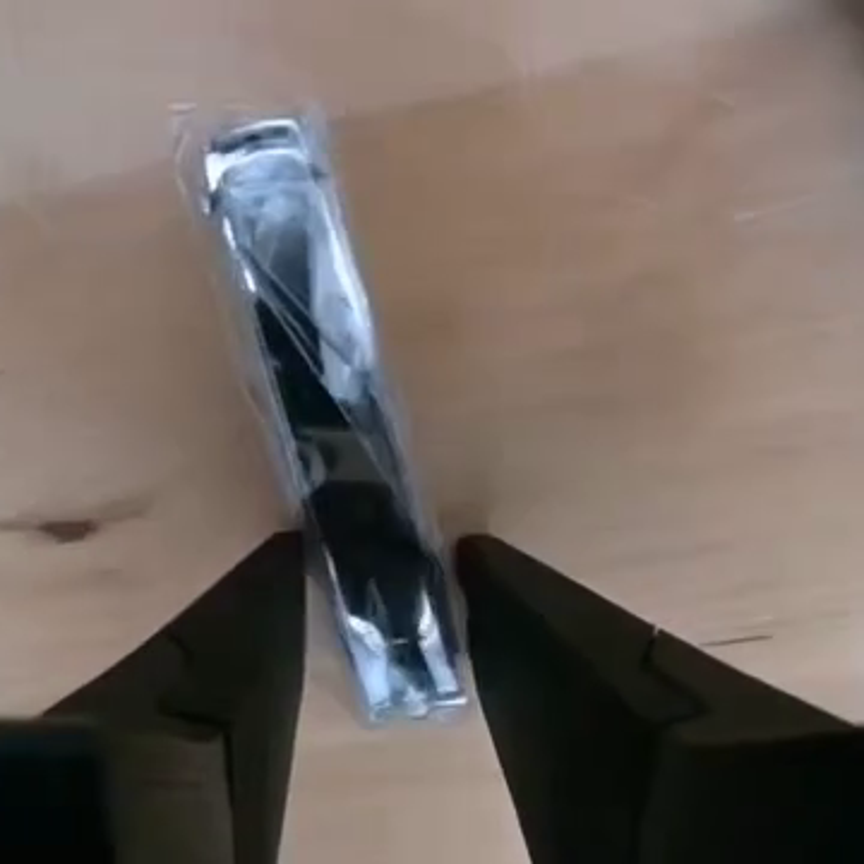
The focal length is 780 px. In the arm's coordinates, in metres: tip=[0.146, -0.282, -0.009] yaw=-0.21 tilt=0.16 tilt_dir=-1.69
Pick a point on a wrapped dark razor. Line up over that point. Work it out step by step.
Wrapped dark razor: pixel (325, 457)
Where the gripper would land: (390, 574)
Error right in the image ~ -0.010 m
Error up in the image ~ 0.021 m
Image right, in the arm's axes = (cos(yaw), sin(yaw)) = (cos(-0.21), sin(-0.21)) = (0.978, -0.208)
Image up, in the arm's axes = (-sin(yaw), cos(yaw)) = (0.208, 0.978)
Move = error right * image right + error up * image up = -0.010 * (0.978, -0.208) + 0.021 * (0.208, 0.978) = (-0.005, 0.023) m
New position = tip + move = (0.146, -0.282) + (-0.005, 0.023) = (0.141, -0.259) m
Distance to move = sqrt((-0.005)**2 + 0.023**2) = 0.024 m
Lined up already (within 0.02 m)? 0.024 >= 0.02, so no
